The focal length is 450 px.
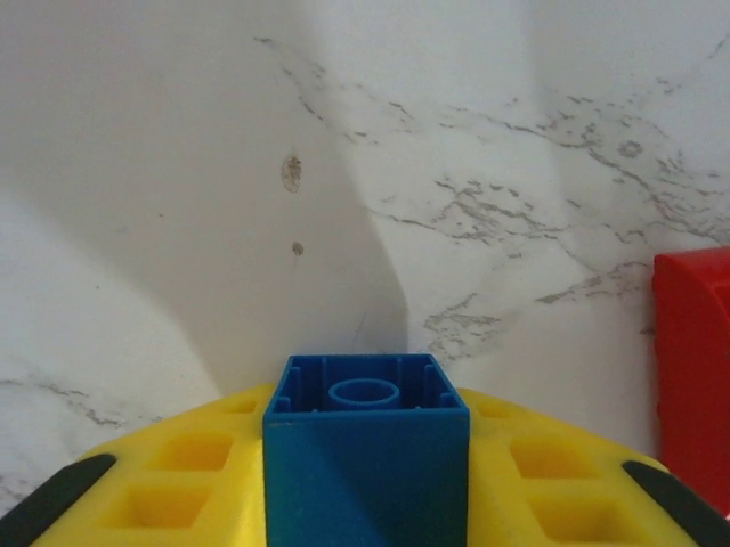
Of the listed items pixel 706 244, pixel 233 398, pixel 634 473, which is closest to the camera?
pixel 634 473

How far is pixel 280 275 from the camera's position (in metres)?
0.096

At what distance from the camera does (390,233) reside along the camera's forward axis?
9.8 cm

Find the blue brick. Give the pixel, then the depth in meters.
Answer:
[365, 456], 0.069 meters

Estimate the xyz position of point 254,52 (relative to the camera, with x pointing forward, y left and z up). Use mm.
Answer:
(91, 22, 45)

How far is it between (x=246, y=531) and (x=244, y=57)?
8.6cm

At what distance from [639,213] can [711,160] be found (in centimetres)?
2.2

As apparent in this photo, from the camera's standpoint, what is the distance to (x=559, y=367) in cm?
10.6

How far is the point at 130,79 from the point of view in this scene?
0.089 metres

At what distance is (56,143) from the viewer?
0.088 meters

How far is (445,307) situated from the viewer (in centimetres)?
10.1

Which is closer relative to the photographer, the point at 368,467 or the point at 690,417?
the point at 368,467

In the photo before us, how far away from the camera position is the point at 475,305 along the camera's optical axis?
0.102m

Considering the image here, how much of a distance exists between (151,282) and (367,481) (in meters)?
0.059

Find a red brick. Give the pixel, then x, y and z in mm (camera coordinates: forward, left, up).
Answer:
[697,376], at (94, -71, -22)

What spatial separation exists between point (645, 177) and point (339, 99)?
0.242 feet

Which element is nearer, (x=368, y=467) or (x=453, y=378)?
(x=368, y=467)

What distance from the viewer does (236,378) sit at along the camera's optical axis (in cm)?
9.7

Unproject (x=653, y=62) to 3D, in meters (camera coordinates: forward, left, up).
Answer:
(0.102, -0.067, 0.049)
